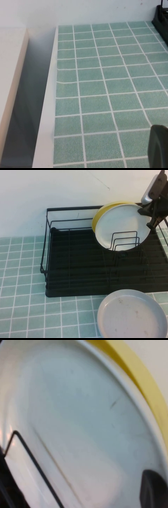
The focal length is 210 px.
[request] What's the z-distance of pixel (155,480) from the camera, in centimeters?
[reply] ~9.9 cm
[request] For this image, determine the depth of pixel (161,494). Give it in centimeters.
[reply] ~8.7 cm
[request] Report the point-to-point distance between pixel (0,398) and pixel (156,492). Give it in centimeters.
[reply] ~16.1 cm
